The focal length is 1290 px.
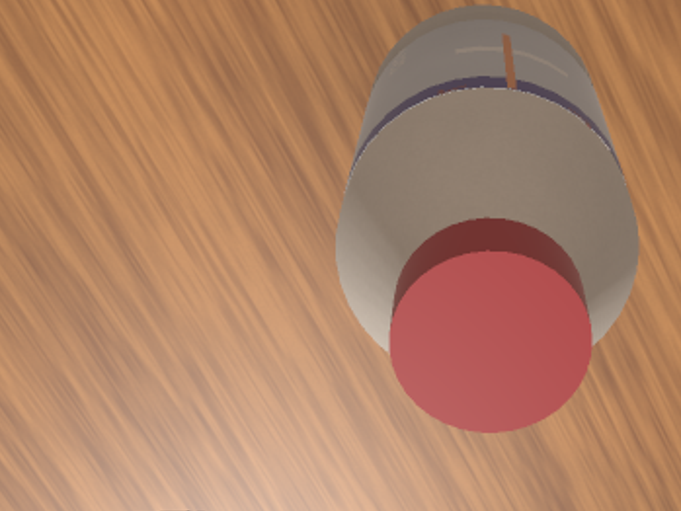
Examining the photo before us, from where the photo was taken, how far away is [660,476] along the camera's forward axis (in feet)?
1.070

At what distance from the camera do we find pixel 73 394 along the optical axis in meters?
0.331

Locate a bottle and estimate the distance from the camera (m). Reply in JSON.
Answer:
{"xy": [486, 219], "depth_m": 0.195}

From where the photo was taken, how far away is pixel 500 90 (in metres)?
0.220

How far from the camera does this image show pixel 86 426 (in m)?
0.334

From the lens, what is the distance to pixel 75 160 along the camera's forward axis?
30.7 centimetres

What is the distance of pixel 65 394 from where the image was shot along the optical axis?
33.1cm

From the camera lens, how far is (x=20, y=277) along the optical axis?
1.049ft
